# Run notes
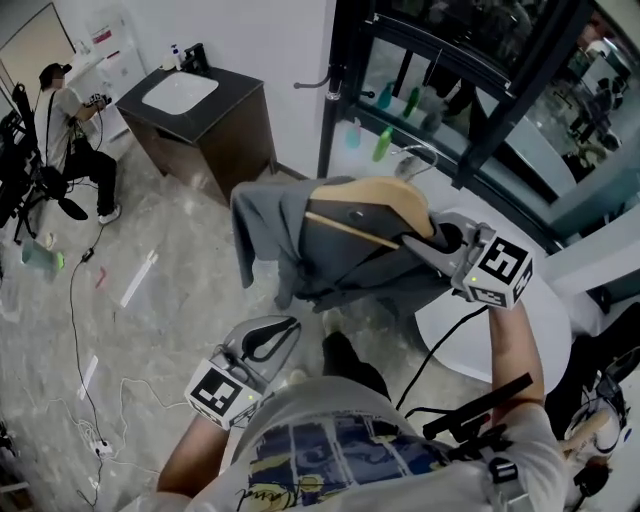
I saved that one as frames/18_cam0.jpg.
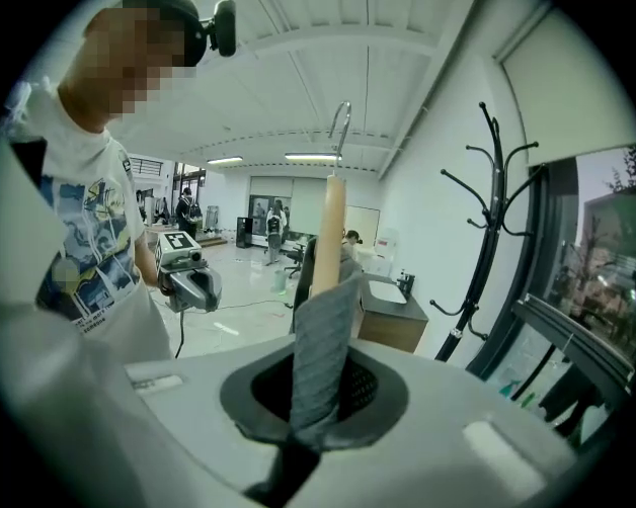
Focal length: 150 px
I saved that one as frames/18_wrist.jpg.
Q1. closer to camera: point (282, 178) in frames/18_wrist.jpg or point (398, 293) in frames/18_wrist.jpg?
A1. point (398, 293) in frames/18_wrist.jpg

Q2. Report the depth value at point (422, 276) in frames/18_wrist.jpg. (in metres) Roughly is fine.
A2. 1.1 m

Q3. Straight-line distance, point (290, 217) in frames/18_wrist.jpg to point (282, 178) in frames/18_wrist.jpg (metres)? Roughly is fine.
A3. 1.3 m

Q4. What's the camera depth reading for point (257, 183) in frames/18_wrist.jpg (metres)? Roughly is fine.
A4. 4.8 m

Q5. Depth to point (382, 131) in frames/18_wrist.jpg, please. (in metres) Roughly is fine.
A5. 2.1 m

